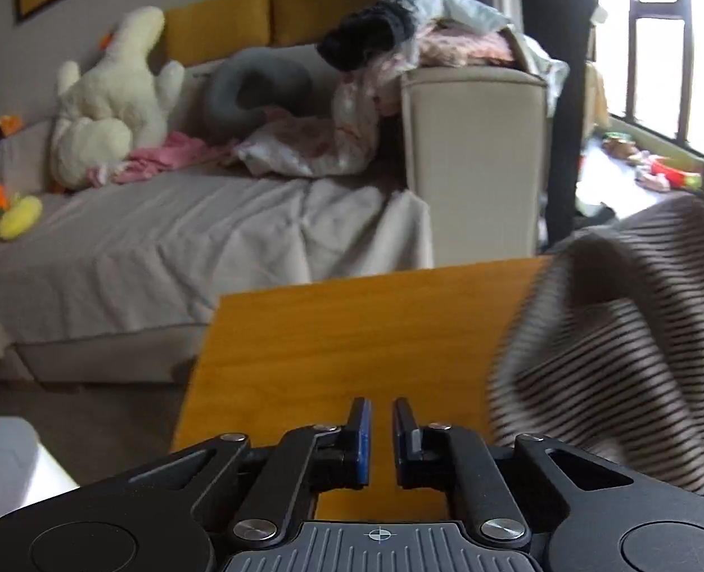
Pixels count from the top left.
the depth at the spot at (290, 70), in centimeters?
104.1 cm
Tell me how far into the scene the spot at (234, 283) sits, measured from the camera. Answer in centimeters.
73.8 cm
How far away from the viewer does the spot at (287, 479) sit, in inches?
2.9 in
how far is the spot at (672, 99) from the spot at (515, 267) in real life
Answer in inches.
119.8 in
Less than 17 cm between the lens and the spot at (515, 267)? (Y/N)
N
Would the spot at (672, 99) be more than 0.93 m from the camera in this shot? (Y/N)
Y
